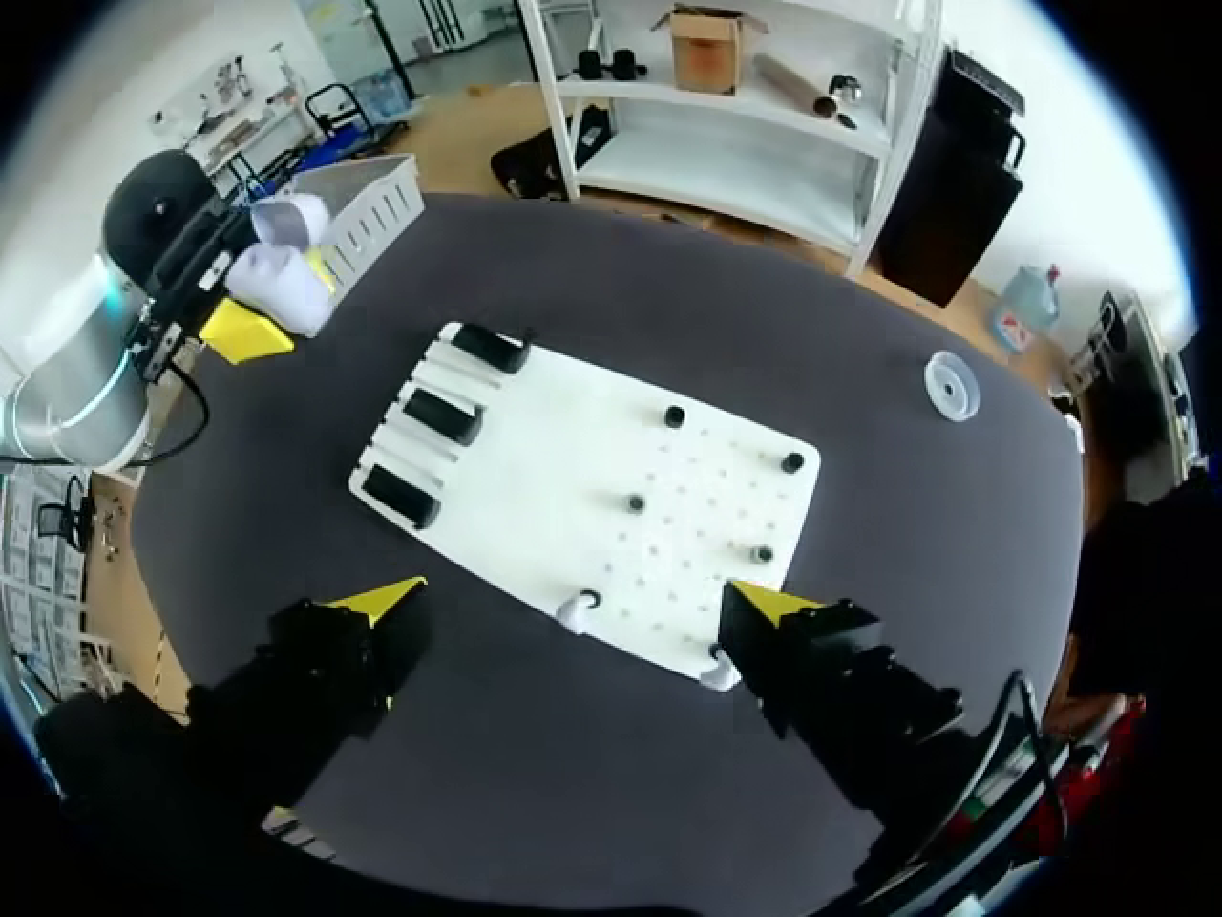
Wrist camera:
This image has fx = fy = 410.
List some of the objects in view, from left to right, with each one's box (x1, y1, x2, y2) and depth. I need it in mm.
white plastic basket: [294, 155, 424, 306]; 328 mm
white pegboard: [349, 325, 819, 678]; 238 mm
black bag: [491, 105, 611, 201]; 1374 mm
white plastic peg: [556, 590, 601, 636]; 186 mm
white metal shelf: [577, 130, 857, 254]; 1222 mm

